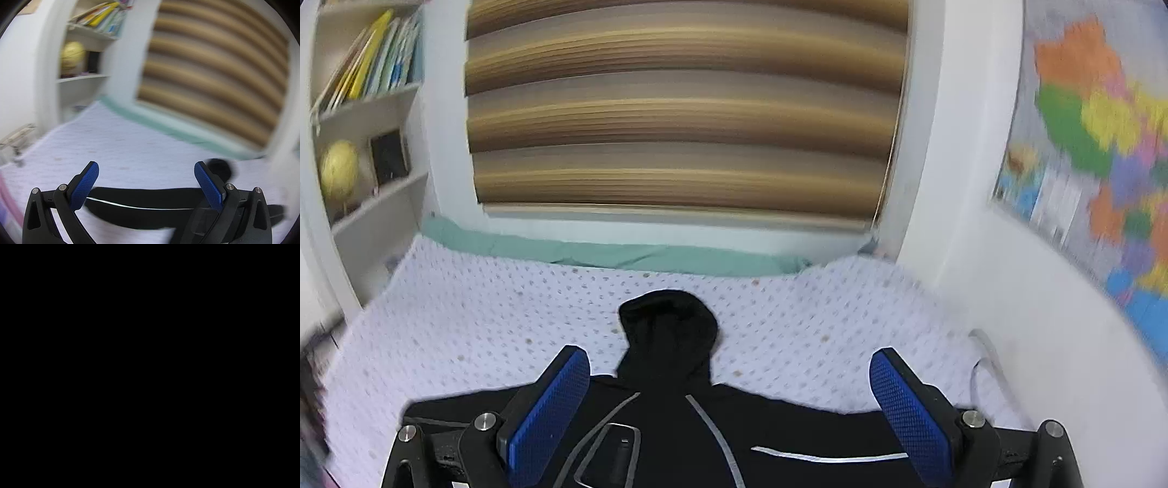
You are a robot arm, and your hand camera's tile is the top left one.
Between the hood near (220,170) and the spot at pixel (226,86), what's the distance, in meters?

0.627 m

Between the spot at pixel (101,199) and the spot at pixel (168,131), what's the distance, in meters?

0.708 m

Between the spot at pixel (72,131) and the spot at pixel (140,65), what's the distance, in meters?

0.717 m

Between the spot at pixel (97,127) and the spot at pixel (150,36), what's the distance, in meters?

0.820 m

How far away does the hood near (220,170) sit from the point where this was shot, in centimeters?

68.1 cm

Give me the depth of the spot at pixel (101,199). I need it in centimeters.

41.4 cm

